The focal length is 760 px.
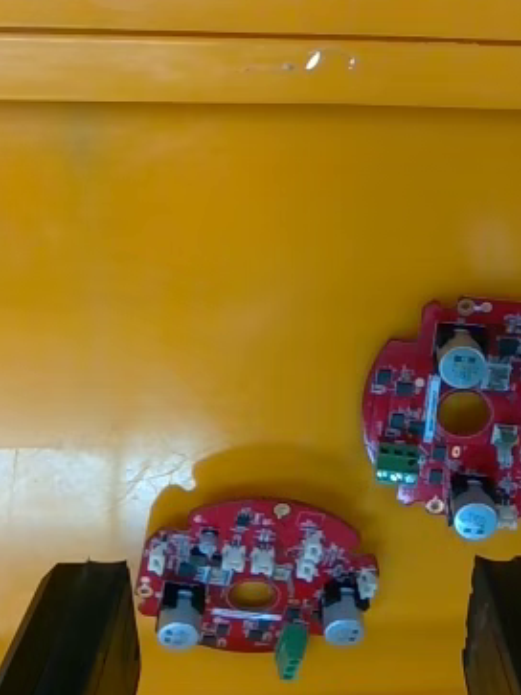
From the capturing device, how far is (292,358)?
277mm

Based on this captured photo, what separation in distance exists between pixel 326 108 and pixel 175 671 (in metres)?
0.248

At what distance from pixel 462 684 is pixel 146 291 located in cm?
22.6

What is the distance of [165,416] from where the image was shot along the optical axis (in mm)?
288

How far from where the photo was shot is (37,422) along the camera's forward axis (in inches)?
11.37

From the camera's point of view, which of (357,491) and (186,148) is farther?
(357,491)

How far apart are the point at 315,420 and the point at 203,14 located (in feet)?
0.549

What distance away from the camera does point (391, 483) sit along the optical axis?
11.98 inches

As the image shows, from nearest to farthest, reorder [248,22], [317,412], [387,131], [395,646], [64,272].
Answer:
[248,22], [387,131], [64,272], [317,412], [395,646]

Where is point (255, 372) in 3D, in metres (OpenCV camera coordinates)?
(-0.002, 0.008, 0.280)

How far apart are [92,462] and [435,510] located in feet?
0.436

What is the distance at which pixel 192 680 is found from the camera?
1.152 ft

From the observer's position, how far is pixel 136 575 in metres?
0.323

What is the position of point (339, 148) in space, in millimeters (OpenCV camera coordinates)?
(26, -65, 240)

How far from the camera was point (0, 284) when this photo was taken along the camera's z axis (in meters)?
0.262

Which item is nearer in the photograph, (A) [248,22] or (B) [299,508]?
(A) [248,22]

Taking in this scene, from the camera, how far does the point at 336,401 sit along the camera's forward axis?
0.286m

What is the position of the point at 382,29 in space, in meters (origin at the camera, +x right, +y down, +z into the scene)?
(0.028, -0.073, 0.163)

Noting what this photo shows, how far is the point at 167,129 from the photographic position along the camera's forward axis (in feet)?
0.774

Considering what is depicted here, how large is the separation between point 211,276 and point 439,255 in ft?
0.261

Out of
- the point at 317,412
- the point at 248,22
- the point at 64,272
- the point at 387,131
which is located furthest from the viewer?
the point at 317,412

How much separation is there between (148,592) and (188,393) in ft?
0.281

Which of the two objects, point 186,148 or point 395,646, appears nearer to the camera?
point 186,148
